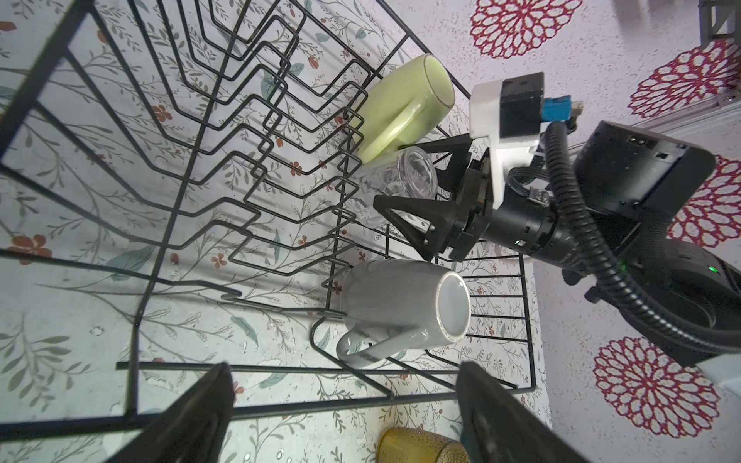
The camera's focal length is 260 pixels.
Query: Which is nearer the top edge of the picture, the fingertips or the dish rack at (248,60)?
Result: the dish rack at (248,60)
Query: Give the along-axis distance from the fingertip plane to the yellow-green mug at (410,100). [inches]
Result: 8.9
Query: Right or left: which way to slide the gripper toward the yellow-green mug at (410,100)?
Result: right
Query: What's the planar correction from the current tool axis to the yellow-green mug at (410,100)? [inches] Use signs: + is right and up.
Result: [2.3, 3.1]
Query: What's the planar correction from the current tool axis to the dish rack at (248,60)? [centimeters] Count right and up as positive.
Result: [-10.8, 11.4]
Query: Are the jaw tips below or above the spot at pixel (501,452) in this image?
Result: above
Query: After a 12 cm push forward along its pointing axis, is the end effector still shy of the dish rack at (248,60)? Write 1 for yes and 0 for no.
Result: 1
